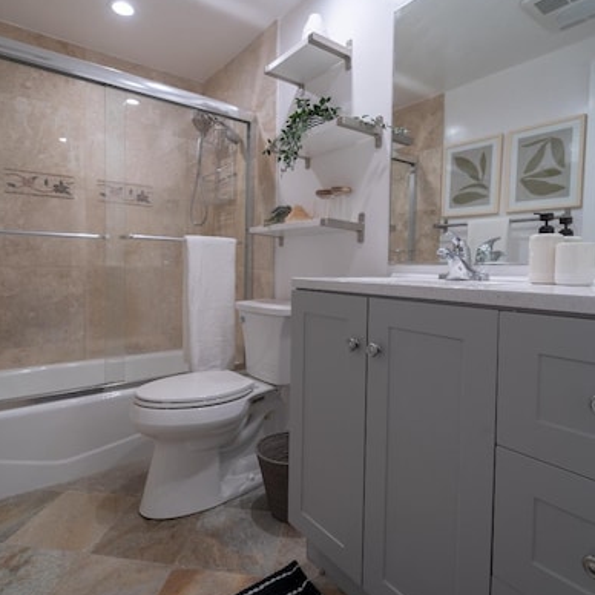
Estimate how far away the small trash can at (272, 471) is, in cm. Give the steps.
Endpoints: (281, 431), (279, 521)
Physical size: about 33.5 cm
Size in pixels = sqrt((281 - 279)^2 + (521 - 431)^2) = 90 px
Focal length: about 390 px
Depth = focal length * physical size / size in pixels = 390 * 33.5 / 90 = 145.2 cm
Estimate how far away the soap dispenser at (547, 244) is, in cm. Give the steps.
Endpoints: (551, 212), (537, 284)
Physical size: about 18.7 cm
Size in pixels = sqrt((551 - 537)^2 + (284 - 212)^2) = 73 px
Depth = focal length * physical size / size in pixels = 390 * 18.7 / 73 = 99.9 cm
